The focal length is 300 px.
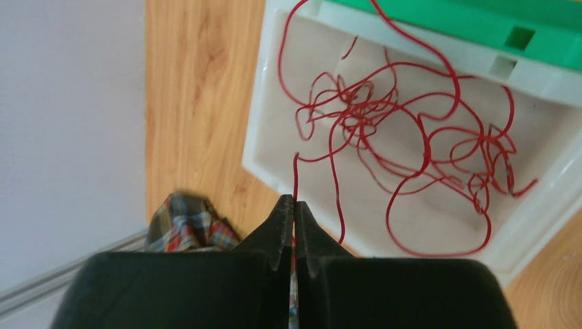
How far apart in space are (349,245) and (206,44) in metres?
0.275

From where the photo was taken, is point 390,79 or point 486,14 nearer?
point 486,14

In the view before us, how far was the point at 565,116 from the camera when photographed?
6.04 inches

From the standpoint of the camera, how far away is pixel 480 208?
194 mm

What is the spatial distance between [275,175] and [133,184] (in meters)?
0.452

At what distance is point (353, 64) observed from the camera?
22.3cm

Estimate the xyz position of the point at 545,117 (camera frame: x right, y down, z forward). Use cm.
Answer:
(13.6, -2.7, 15.9)

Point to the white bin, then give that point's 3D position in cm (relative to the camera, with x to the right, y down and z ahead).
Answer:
[263,130], at (-2.2, -2.5, 20.4)

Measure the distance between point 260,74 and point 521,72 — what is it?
132mm

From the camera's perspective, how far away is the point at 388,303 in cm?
3.1

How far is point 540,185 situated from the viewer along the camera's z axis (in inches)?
5.36

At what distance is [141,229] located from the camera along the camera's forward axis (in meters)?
0.631

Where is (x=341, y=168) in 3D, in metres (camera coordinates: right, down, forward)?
(0.036, 0.001, 0.234)

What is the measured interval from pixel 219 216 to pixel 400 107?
0.302 meters

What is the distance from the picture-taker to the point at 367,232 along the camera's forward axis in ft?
0.573

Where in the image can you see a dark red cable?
[412,137]

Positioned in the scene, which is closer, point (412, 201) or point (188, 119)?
point (412, 201)

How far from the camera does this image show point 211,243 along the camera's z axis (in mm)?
403

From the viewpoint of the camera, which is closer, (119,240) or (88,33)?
(88,33)
